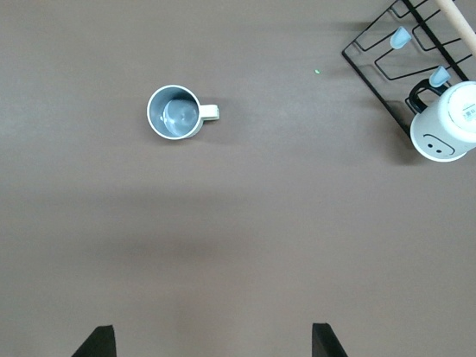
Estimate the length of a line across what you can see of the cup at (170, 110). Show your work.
Physical size ≈ 9.0 cm
Endpoints: (150, 98), (200, 128)
Size in the image = √((200 - 150)² + (128 - 98)²) = 58 px
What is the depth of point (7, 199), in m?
0.65
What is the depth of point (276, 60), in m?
0.58
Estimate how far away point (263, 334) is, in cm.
68.6
